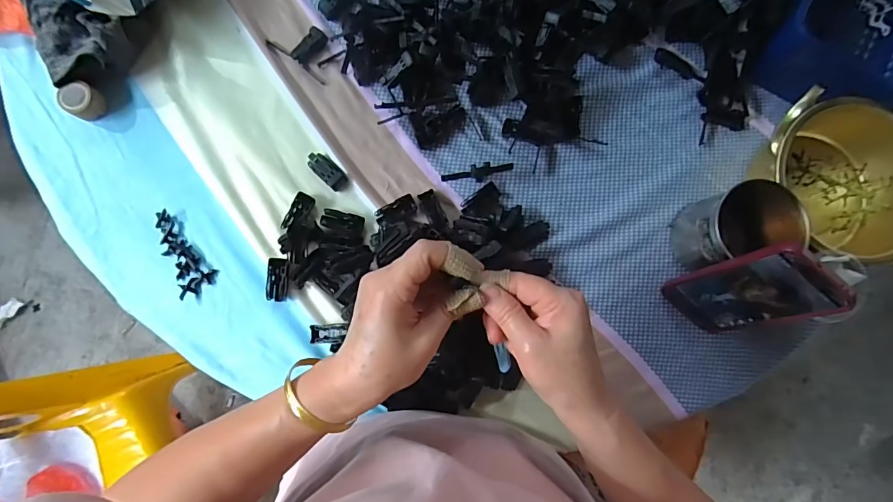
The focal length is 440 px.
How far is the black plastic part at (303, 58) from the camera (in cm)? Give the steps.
Edge pixels: (265, 39), (326, 83)
Actual size across the line of sight ≈ 8.7 cm
Size in pixels = √((326 - 265)² + (83 - 39)²) = 75 px
Distance from the camera = focal length × actual size / size in pixels = 440 × 8.7 / 75 = 51.0 cm
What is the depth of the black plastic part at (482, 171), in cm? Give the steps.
Edge pixels: (440, 180), (514, 166)
Actual size across the line of sight ≈ 8.6 cm
Size in pixels = √((514 - 440)² + (180 - 166)²) = 75 px
Distance from the camera = focal length × actual size / size in pixels = 440 × 8.6 / 75 = 50.5 cm
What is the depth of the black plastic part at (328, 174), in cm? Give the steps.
Edge pixels: (309, 153), (345, 187)
Actual size across the line of sight ≈ 5.6 cm
Size in pixels = √((345 - 309)² + (187 - 153)²) = 50 px
Distance from the camera = focal length × actual size / size in pixels = 440 × 5.6 / 50 = 49.3 cm
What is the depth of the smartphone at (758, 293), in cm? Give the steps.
Edge pixels: (668, 301), (840, 278)
Actual size across the line of sight ≈ 17.0 cm
Size in pixels = √((840 - 668)² + (301 - 278)²) = 174 px
Distance from the camera = focal length × actual size / size in pixels = 440 × 17.0 / 174 = 43.0 cm
